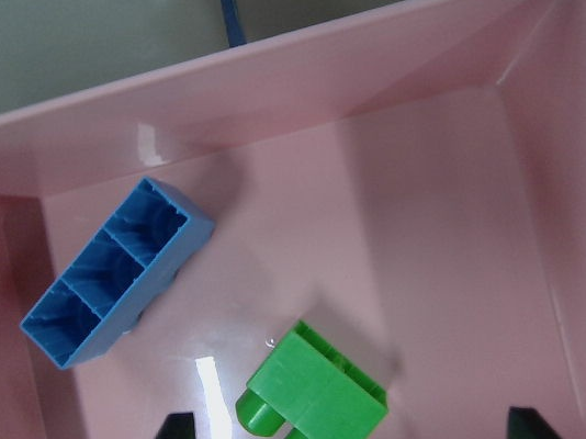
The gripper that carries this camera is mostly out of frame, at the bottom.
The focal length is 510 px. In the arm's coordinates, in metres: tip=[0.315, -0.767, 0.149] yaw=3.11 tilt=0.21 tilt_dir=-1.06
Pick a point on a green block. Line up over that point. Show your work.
Green block: pixel (316, 401)
Spot straight below the gripper: (358, 358)
Offset right in the image ≈ -0.021 m
Offset up in the image ≈ -0.017 m
Image right, in the arm's axes = (cos(yaw), sin(yaw)) = (cos(3.11), sin(3.11)) = (-1.000, 0.032)
Image up, in the arm's axes = (-sin(yaw), cos(yaw)) = (-0.032, -1.000)
Move = offset right × image right + offset up × image up = -0.021 × (-1.000, 0.032) + (-0.017) × (-0.032, -1.000) = (0.022, 0.016) m
Target = tip + move = (0.315, -0.767) + (0.022, 0.016) = (0.337, -0.751) m
Length of the move = √(0.022² + 0.016²) = 0.027 m
Lined up before the move (within 0.02 m)? 0.027 ≥ 0.02, so no
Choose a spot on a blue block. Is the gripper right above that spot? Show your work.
Blue block: pixel (117, 271)
Spot straight below the gripper: (358, 358)
Offset right in the image ≈ -0.132 m
Offset up in the image ≈ 0.052 m
Image right, in the arm's axes = (cos(yaw), sin(yaw)) = (cos(3.11), sin(3.11)) = (-1.000, 0.032)
Image up, in the arm's axes = (-sin(yaw), cos(yaw)) = (-0.032, -1.000)
Move = offset right × image right + offset up × image up = -0.132 × (-1.000, 0.032) + 0.052 × (-0.032, -1.000) = (0.130, -0.056) m
Target = tip + move = (0.315, -0.767) + (0.130, -0.056) = (0.445, -0.823) m
Length of the move = √(0.130² + (-0.056)²) = 0.142 m
Lined up (within 0.02 m)? 0.142 ≥ 0.02, so no
